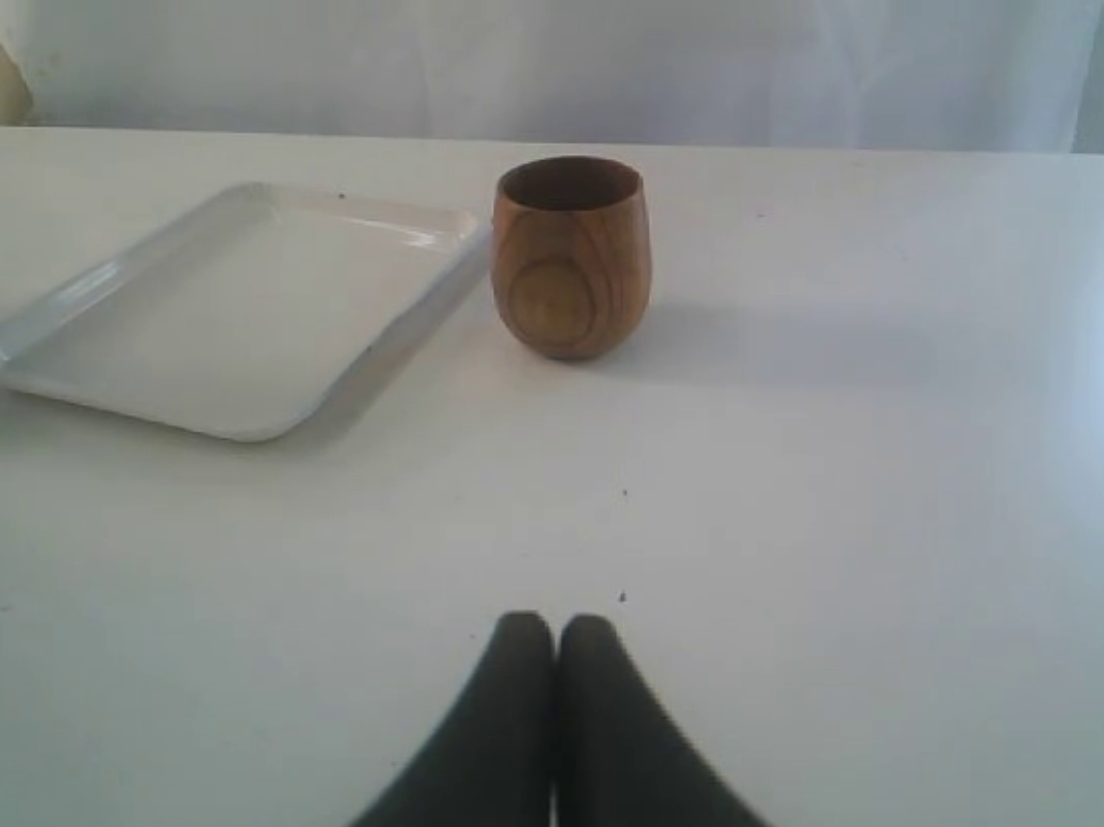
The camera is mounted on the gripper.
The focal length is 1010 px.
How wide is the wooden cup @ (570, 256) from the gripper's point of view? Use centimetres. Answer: That'd be about 7.1cm.
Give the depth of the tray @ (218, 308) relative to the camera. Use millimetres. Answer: About 541mm from the camera.
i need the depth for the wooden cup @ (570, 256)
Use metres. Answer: Depth: 0.443m.
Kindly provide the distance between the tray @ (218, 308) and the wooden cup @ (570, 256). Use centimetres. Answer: Straight line: 21.0cm.
